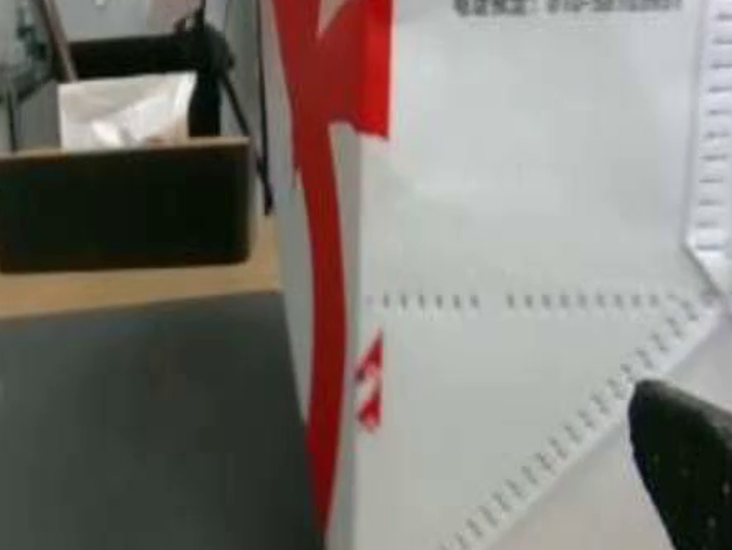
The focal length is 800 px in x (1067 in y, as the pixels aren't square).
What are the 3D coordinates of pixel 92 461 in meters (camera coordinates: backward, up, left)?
(-0.373, -0.069, 0.134)

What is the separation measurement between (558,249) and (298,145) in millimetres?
99

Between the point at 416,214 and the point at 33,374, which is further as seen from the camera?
the point at 33,374

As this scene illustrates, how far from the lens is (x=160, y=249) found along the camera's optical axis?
26.67 inches

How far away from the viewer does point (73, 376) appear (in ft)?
1.534

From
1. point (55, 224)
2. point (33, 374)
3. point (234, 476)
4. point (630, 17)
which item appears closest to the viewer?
point (630, 17)

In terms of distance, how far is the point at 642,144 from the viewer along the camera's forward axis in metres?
0.219

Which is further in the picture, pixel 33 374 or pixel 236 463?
pixel 33 374

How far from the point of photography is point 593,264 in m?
0.223

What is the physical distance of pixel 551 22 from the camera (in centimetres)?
21.2

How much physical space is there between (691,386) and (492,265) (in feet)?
0.197

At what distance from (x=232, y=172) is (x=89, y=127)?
0.147 metres

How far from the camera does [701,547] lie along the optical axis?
0.110 m

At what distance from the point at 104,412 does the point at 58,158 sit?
29.4 centimetres

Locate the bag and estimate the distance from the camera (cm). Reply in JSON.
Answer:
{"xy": [588, 264], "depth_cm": 22.3}

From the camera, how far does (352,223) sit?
0.733 feet

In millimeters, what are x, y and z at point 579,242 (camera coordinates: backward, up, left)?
(-222, 6, -54)

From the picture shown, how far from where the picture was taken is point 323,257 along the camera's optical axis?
0.266 meters
